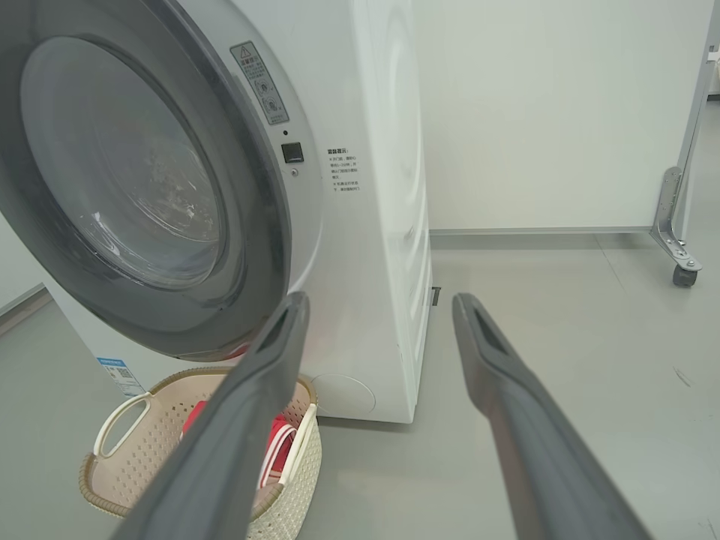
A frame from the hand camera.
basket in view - yes
